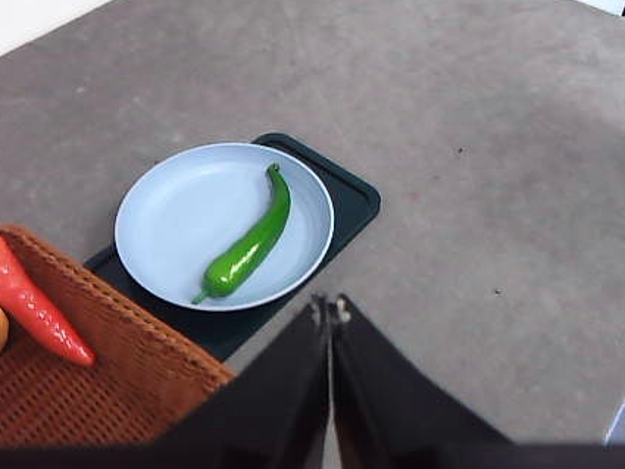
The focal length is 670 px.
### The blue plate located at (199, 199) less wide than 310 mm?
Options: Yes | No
Yes

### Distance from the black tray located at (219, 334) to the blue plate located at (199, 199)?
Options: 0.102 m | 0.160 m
0.160 m

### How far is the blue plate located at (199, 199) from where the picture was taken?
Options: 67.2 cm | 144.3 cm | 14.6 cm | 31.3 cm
67.2 cm

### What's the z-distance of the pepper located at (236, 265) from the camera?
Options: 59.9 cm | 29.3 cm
59.9 cm

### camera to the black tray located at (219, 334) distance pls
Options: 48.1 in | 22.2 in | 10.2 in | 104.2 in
22.2 in

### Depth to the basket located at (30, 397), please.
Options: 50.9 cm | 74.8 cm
50.9 cm

